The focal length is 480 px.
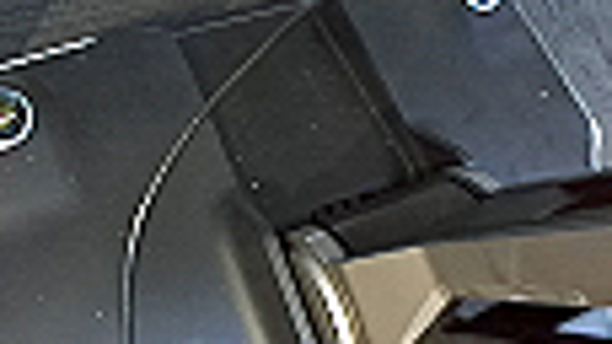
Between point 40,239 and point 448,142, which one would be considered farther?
point 448,142

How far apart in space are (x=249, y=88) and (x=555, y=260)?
0.379m

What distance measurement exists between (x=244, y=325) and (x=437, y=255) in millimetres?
202

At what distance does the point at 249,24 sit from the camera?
21.91 inches

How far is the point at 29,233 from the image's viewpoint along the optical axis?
1.213 feet

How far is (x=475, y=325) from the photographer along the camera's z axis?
11.03 inches

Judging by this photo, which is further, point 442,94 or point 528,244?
point 442,94

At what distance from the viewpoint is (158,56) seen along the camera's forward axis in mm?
459

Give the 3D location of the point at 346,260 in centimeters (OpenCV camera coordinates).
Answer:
(2.6, 6.0, 32.8)

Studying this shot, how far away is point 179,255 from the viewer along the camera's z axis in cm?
40.1

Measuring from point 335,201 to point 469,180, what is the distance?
0.427 feet

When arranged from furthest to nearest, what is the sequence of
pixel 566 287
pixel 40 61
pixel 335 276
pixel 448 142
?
pixel 448 142
pixel 40 61
pixel 335 276
pixel 566 287

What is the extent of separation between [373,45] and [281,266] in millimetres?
283

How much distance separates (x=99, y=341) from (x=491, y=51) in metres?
0.518

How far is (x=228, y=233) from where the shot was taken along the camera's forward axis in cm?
41.8

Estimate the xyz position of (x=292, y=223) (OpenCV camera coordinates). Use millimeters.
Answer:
(-14, 49, 465)

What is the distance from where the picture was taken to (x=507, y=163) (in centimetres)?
53.9

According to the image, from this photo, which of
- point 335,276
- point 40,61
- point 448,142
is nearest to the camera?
point 335,276

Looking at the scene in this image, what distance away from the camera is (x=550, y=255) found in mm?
198

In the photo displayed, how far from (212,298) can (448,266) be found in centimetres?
21.7

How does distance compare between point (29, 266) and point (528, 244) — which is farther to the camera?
point (29, 266)

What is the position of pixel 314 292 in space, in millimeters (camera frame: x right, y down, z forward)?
(5, 90, 361)

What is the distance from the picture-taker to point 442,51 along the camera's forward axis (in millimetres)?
567
